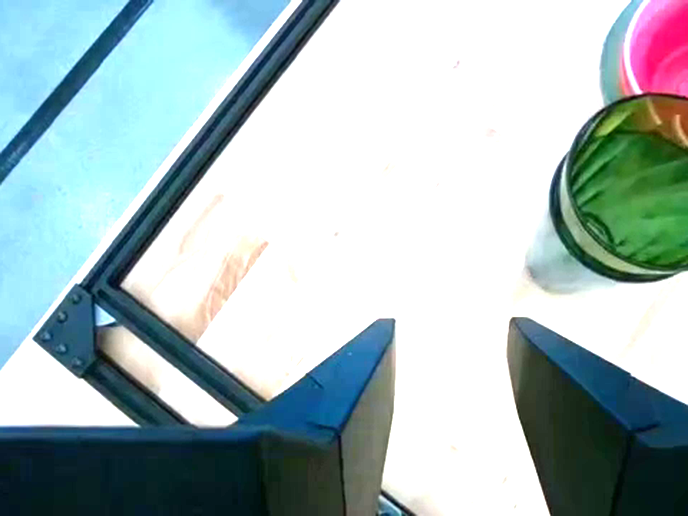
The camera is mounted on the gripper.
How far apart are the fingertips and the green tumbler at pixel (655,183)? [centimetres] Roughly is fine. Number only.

21

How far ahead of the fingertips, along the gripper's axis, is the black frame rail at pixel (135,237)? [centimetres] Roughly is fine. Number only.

32

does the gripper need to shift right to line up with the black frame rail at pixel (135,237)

no

